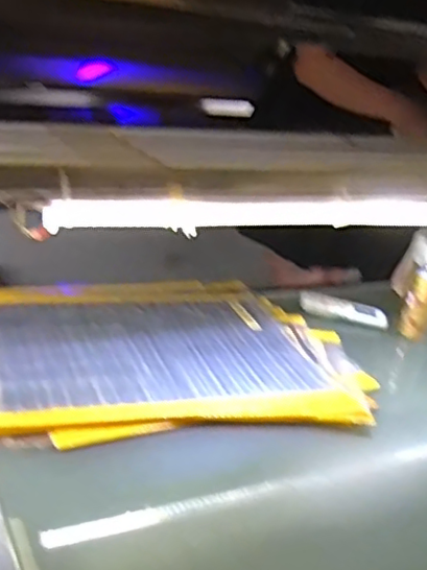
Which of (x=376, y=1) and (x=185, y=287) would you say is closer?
(x=185, y=287)

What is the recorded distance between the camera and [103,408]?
0.85m

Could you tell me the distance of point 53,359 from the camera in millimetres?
956

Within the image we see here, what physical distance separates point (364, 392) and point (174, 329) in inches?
12.85

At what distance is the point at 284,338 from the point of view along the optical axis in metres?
1.12

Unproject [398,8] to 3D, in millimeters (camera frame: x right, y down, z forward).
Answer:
(414, -617, 1618)

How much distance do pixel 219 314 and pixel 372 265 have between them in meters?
0.62

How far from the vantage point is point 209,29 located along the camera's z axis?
7.313 ft

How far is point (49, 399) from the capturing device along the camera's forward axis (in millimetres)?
855

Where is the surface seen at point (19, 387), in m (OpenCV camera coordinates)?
(-0.267, 0.141, 0.870)

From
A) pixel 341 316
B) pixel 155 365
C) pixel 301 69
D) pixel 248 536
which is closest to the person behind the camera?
pixel 248 536

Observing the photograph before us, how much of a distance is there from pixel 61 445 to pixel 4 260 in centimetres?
119.9

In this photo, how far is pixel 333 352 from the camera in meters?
1.11

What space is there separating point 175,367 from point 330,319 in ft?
1.32

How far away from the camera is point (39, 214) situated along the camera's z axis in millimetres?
794

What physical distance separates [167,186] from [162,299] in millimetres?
390

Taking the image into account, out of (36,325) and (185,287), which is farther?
(185,287)

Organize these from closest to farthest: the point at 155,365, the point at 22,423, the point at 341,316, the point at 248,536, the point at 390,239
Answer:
1. the point at 22,423
2. the point at 248,536
3. the point at 155,365
4. the point at 341,316
5. the point at 390,239

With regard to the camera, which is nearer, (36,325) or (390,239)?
(36,325)

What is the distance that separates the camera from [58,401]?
85.9 centimetres

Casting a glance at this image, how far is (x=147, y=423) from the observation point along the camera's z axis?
2.788 ft

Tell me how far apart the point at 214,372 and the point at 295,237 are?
29.24 inches

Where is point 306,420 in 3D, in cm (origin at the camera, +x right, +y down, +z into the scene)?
(12.8, 18.8, 89.8)
